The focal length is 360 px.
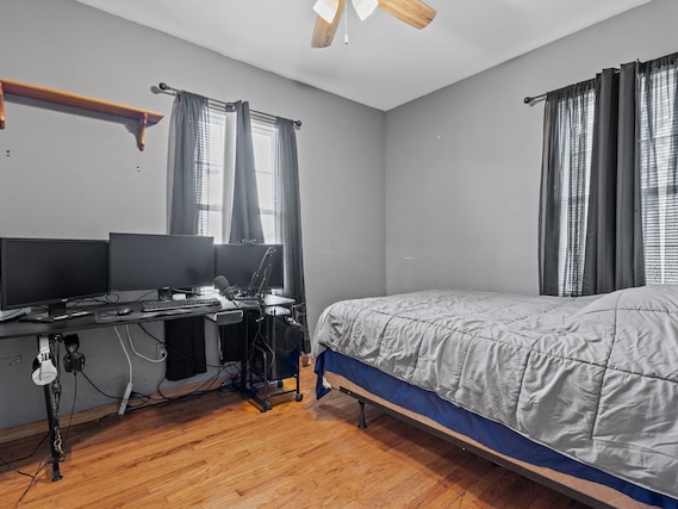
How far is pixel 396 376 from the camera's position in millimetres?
1973

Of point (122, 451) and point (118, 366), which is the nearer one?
point (122, 451)

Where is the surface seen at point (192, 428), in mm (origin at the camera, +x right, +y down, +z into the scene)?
(-924, 1101, 2320)

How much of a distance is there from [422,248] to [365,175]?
1.08 meters

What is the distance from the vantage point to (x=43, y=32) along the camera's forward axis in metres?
2.35

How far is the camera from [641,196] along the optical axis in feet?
7.81

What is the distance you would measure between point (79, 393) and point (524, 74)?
13.8 feet

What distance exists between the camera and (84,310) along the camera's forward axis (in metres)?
2.26

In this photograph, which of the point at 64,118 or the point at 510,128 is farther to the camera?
the point at 510,128

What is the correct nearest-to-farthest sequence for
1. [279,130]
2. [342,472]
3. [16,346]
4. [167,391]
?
[342,472] < [16,346] < [167,391] < [279,130]

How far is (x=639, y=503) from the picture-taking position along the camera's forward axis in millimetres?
1176

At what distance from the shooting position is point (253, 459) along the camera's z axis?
1.96 m

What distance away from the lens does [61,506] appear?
1631 millimetres

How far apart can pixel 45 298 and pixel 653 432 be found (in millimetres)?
2847

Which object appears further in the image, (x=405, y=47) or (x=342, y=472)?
(x=405, y=47)

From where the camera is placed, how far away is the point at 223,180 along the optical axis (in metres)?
3.12

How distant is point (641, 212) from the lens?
2.38 m

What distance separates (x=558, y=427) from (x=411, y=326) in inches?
32.1

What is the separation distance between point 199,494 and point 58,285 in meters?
1.44

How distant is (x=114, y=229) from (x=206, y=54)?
5.29 ft

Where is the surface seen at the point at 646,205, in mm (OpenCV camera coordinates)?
(2069, -329, 2385)

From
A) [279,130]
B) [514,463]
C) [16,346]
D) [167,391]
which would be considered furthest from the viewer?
[279,130]

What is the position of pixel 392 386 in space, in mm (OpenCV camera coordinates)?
(305, 746, 2040)
